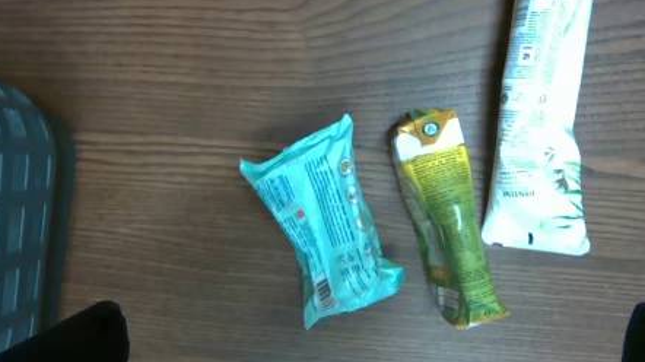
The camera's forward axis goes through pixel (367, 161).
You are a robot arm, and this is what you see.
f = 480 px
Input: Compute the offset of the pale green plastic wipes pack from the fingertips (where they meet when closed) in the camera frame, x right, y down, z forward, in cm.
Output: (-4.1, -2.0, 22.1)
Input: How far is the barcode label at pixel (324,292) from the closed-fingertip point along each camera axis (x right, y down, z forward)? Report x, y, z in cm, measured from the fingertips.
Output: (-2.8, 5.4, 22.4)
